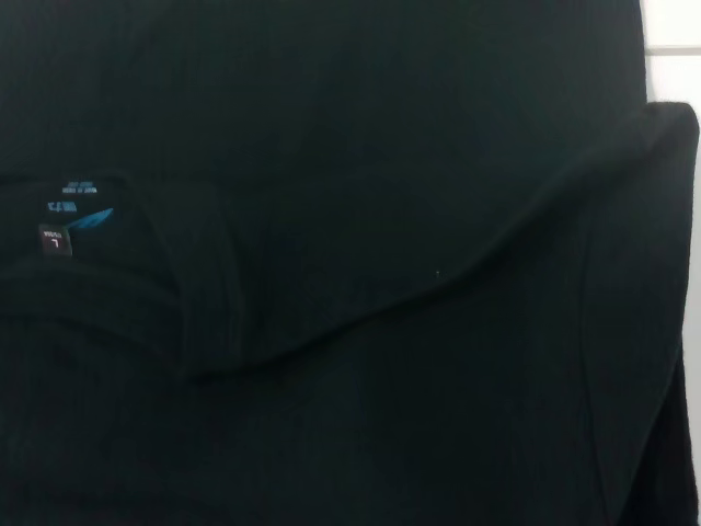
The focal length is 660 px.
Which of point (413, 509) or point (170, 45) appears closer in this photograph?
point (413, 509)

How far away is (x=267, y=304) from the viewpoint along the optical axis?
0.272 meters

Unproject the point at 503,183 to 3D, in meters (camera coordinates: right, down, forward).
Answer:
(0.059, -0.033, 0.268)

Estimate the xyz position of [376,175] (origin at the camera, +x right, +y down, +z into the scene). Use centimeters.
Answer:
(0.8, -3.9, 28.9)

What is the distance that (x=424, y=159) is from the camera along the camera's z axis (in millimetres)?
287

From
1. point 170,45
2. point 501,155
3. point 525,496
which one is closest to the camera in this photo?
point 525,496

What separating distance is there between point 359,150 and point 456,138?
0.142 ft

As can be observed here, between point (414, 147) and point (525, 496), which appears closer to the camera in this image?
point (525, 496)

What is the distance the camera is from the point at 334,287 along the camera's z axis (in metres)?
0.266

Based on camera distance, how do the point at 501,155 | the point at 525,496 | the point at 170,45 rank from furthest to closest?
the point at 170,45 → the point at 501,155 → the point at 525,496

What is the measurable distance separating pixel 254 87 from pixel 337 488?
206mm

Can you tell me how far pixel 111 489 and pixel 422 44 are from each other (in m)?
0.238

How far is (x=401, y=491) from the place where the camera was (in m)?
0.221

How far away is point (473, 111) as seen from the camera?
293 millimetres

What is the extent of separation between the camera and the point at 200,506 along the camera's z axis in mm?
238

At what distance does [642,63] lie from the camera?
28.1 centimetres

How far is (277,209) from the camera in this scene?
0.295 metres

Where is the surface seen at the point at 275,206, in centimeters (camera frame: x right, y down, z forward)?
(-3.7, -2.6, 29.6)

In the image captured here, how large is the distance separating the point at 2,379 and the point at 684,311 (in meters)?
0.276

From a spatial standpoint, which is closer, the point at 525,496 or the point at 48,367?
the point at 525,496

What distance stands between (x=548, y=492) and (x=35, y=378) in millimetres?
214

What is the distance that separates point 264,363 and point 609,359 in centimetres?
12.6

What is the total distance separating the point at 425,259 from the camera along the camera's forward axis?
0.261m
